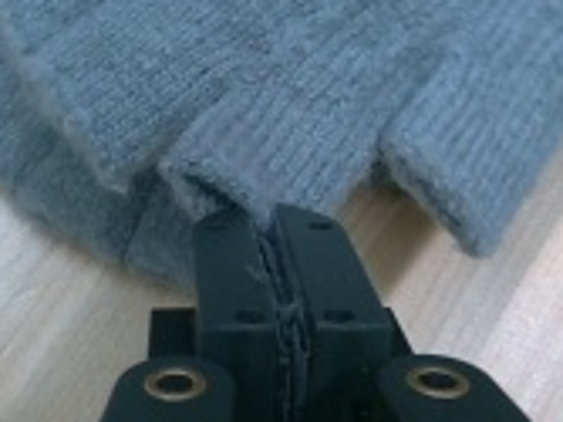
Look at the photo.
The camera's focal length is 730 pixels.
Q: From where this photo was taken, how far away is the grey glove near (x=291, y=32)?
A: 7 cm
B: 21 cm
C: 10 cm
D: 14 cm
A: D
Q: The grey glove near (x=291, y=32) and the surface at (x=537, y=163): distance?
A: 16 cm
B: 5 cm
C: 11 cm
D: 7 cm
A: B
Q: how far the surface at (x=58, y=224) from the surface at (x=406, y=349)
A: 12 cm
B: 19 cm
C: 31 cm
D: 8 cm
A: D
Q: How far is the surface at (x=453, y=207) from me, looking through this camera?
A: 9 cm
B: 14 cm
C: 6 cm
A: B
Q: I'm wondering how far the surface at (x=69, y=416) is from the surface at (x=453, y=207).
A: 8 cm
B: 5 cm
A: A
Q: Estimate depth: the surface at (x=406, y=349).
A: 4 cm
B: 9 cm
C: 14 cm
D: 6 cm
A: B
